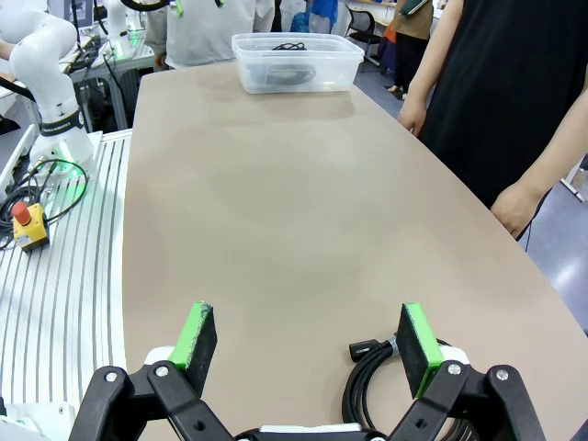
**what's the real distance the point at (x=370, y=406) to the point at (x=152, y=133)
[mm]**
That's roughly 634 mm.

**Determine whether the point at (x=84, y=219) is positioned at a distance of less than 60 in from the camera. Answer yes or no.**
yes

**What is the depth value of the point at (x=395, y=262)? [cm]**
The point at (x=395, y=262) sits about 43.5 cm away.

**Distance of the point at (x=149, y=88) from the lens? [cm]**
Around 81.1 cm.

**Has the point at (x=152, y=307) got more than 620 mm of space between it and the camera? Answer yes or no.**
no

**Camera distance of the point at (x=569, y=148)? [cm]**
It's 45.2 cm away.

